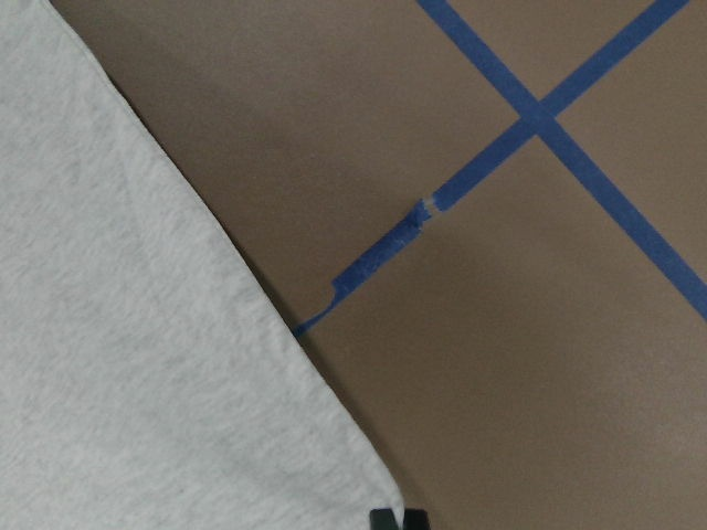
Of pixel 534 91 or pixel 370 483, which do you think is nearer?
pixel 370 483

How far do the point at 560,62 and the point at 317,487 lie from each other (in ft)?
0.696

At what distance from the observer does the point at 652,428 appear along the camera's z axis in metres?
0.222

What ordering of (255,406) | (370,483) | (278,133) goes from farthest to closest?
(278,133)
(255,406)
(370,483)

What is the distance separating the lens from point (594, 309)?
226mm

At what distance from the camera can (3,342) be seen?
0.823 feet

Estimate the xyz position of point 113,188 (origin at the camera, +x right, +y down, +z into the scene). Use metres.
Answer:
(-0.118, -0.037, 0.249)

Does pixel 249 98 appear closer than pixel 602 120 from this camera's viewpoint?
No

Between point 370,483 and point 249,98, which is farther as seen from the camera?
point 249,98

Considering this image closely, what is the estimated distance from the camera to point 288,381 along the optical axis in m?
0.221

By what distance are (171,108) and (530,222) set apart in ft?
0.591

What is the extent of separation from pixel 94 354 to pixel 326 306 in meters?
0.115

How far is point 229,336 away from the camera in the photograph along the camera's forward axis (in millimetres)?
232

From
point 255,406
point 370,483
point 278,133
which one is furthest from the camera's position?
point 278,133

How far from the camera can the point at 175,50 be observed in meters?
0.252

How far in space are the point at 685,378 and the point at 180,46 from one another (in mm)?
280

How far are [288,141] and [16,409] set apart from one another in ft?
0.612

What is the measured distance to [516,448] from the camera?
22.8cm

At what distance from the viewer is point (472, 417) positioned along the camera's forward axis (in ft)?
0.757

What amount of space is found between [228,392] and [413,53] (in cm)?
17.8

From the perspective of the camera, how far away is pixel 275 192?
244 millimetres

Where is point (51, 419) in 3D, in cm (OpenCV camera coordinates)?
(-14.6, 7.5, 24.6)

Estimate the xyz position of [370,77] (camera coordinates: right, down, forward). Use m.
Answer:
(0.008, -0.087, 0.240)
